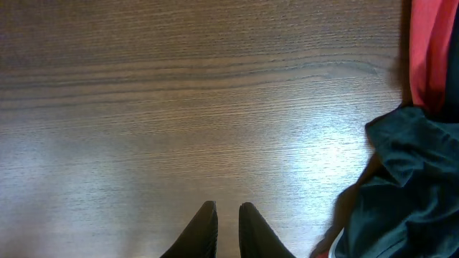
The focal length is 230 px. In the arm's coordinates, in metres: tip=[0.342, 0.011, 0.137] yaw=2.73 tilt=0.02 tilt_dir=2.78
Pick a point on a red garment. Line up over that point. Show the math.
Red garment: pixel (432, 11)
Spot straight below the gripper: (225, 101)
Error right in the picture: about 0.166 m
Error up in the picture: about 0.080 m
Picture right, in the arm's axes = (cos(yaw), sin(yaw)) = (cos(2.73), sin(2.73)) = (-0.916, 0.400)
Picture up, in the arm's axes = (-sin(yaw), cos(yaw)) = (-0.400, -0.916)
Move = error right * picture right + error up * picture up = 0.166 * (-0.916, 0.400) + 0.080 * (-0.400, -0.916) = (-0.184, -0.007) m
New position = tip + move = (0.342, 0.011) + (-0.184, -0.007) = (0.158, 0.004) m
Distance to move = sqrt((-0.184)^2 + (-0.007)^2) = 0.184 m
Lined up to begin with (within 0.02 m)? 0.184 >= 0.02, so no
